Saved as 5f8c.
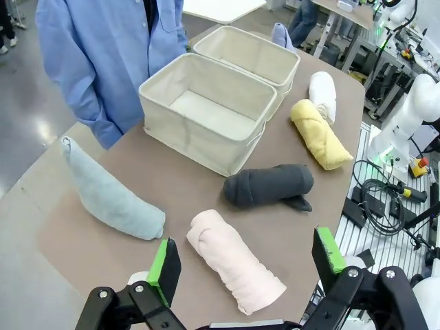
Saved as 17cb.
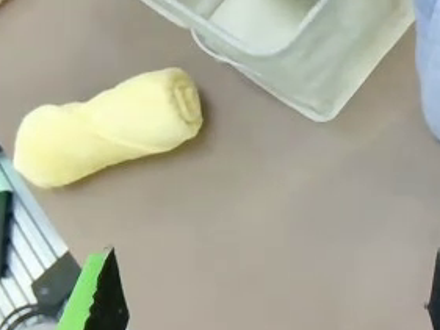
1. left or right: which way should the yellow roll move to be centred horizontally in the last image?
right
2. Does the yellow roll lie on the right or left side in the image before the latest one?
right
